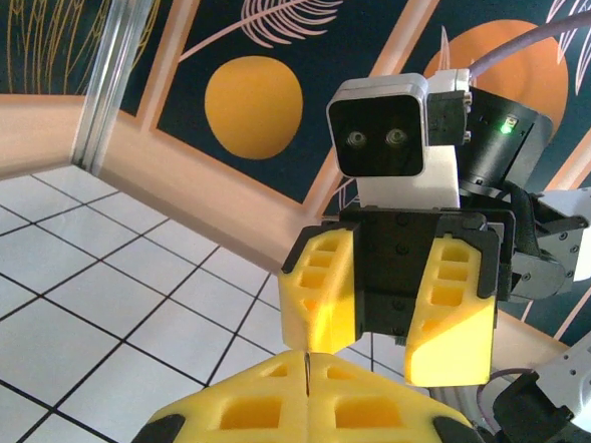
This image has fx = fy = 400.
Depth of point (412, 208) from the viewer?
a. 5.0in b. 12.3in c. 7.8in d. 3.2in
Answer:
c
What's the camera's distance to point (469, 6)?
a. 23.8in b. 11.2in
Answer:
a
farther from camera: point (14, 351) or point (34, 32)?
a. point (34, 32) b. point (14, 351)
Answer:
a
